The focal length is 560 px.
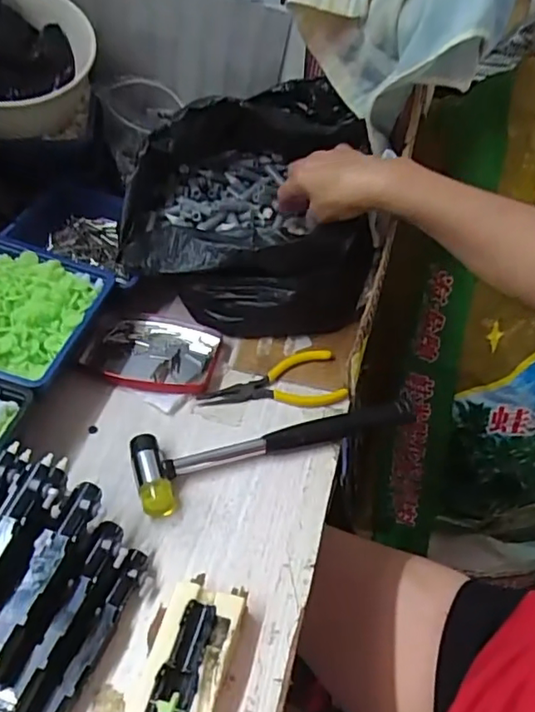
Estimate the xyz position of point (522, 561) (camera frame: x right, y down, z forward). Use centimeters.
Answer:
(40.6, 32.9, 90.6)

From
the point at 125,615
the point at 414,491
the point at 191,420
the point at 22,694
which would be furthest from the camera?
the point at 414,491

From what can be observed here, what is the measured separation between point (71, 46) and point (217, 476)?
0.47 m

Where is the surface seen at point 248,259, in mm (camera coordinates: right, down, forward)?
(-16, -83, 487)

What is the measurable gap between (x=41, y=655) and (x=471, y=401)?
567 mm

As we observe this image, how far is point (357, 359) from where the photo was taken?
50.8 centimetres

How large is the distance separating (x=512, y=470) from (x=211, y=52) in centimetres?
63.7

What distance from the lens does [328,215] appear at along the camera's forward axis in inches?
19.26

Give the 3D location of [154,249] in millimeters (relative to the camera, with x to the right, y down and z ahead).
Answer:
(-102, -95, 504)

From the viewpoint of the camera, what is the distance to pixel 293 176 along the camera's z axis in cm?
50.5

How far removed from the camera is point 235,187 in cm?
59.7

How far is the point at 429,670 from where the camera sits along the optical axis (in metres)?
0.47

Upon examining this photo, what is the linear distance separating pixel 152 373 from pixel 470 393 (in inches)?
16.04

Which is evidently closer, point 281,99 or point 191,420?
point 191,420

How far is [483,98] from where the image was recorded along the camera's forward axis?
0.55 m

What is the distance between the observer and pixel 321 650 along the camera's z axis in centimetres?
54.4

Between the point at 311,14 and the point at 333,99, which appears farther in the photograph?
the point at 333,99

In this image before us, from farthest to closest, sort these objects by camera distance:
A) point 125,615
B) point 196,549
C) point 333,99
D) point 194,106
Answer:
point 333,99 > point 194,106 > point 196,549 > point 125,615

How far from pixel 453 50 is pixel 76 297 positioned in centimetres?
35.3

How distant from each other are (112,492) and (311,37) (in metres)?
0.45

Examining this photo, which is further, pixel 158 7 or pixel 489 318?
pixel 489 318

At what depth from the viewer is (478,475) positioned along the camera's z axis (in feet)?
2.58

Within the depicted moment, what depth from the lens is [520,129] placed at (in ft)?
1.70
